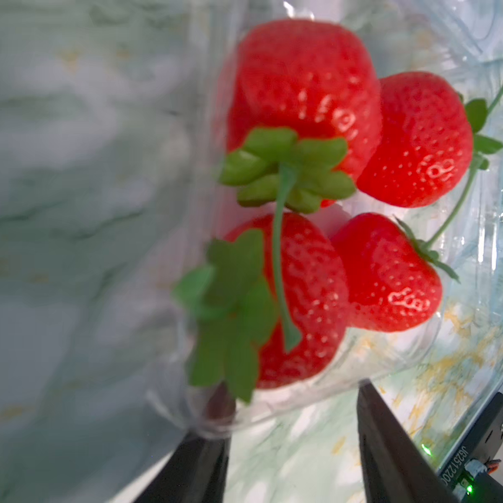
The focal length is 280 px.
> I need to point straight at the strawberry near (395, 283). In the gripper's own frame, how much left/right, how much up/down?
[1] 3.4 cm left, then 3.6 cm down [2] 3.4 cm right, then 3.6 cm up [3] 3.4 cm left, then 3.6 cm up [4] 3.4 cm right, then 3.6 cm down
[2] 3.4 cm right, then 3.6 cm up
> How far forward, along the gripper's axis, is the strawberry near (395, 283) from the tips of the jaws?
1.1 cm
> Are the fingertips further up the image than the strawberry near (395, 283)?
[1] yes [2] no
[2] no
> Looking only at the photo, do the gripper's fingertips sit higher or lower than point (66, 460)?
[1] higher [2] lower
[1] higher
